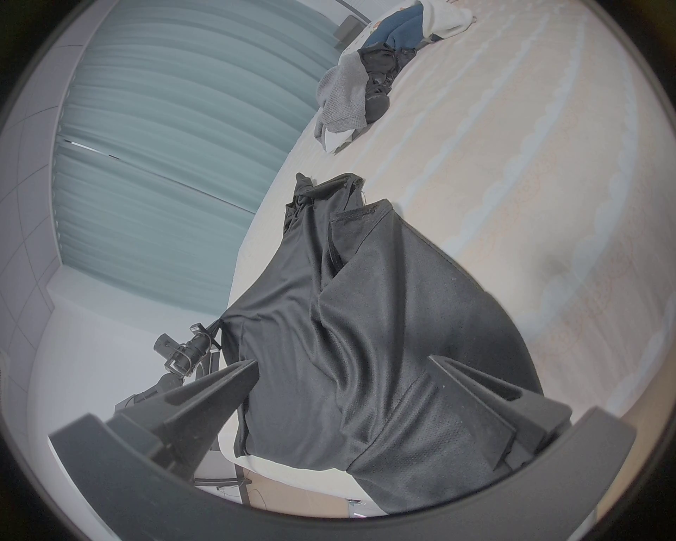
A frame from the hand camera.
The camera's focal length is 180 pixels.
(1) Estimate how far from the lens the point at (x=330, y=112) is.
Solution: 0.266 m
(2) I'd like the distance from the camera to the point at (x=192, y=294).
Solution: 1.890 m
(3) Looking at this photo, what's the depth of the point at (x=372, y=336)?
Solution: 0.146 m
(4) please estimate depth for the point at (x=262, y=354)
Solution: 0.341 m
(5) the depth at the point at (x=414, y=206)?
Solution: 0.161 m
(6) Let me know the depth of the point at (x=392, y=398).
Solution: 0.115 m
